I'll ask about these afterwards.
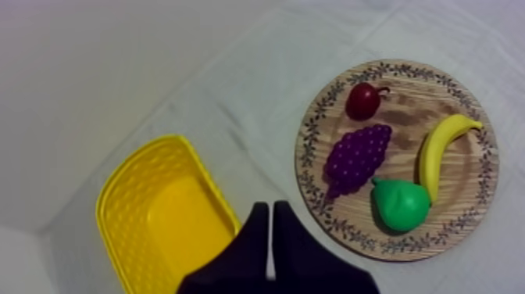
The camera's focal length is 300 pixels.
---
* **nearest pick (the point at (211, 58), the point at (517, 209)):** The point at (517, 209)
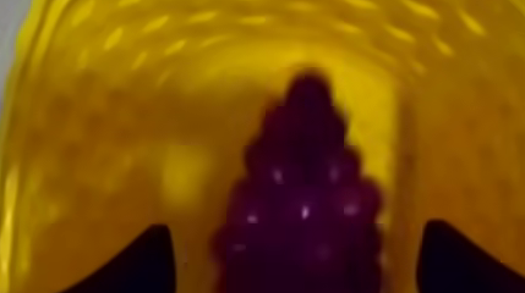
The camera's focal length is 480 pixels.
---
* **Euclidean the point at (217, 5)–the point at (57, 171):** 10.2 centimetres
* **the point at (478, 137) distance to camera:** 18.6 centimetres
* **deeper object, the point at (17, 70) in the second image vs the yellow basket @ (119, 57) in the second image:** The yellow basket @ (119, 57) in the second image
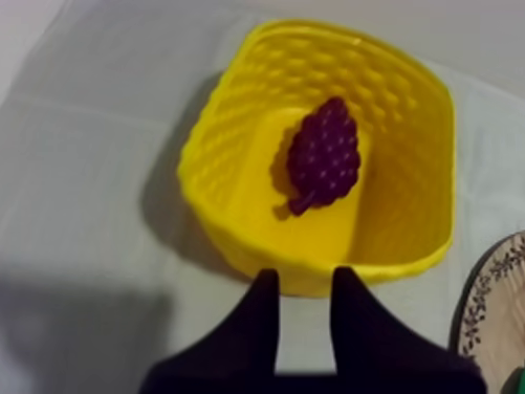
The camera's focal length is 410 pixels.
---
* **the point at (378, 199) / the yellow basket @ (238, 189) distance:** 13.5 centimetres
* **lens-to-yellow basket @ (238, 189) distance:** 37.6 centimetres
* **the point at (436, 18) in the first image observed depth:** 50.0 centimetres
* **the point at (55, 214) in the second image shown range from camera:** 17.1 centimetres
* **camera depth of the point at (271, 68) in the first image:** 55.7 centimetres
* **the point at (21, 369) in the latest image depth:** 27.3 centimetres
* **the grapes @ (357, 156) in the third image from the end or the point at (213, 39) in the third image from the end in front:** The grapes @ (357, 156) in the third image from the end
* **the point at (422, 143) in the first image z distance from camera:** 42.3 centimetres
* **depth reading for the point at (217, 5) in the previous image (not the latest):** 21.0 centimetres
